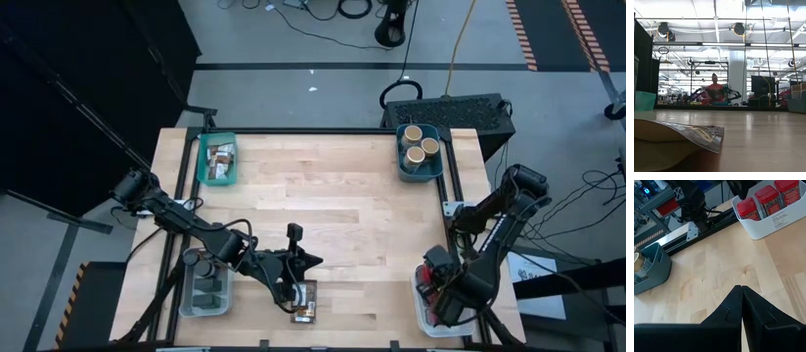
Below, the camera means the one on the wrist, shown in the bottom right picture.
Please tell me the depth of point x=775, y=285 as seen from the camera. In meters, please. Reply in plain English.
From the lens, point x=775, y=285 is about 0.319 meters away.
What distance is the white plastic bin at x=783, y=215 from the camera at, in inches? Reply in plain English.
The z-distance from the camera to the white plastic bin at x=783, y=215 is 14.7 inches.
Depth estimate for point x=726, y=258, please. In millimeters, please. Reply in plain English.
Point x=726, y=258 has a depth from the camera of 449 millimeters.
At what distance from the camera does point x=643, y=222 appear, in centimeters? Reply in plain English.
The distance between the lens and point x=643, y=222 is 406.2 centimeters.
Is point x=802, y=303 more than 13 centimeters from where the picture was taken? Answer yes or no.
Yes
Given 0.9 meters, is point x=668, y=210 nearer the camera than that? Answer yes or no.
No
